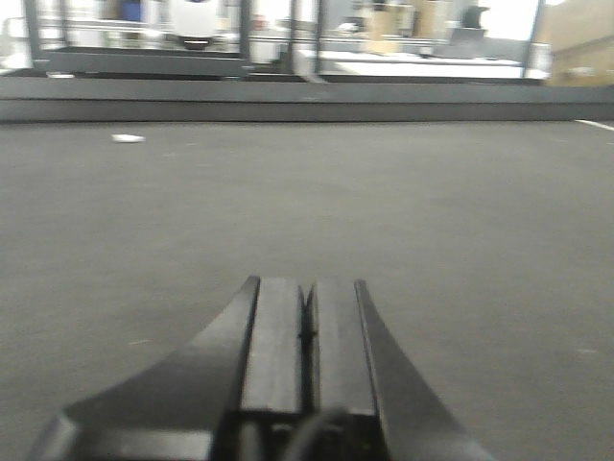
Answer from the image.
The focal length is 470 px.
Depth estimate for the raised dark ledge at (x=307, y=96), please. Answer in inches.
The raised dark ledge at (x=307, y=96) sits about 37.9 inches away.
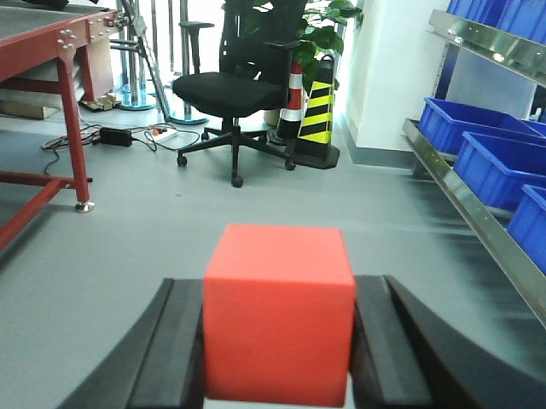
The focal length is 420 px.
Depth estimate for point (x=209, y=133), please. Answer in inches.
Point (x=209, y=133) sits about 107.6 inches away.
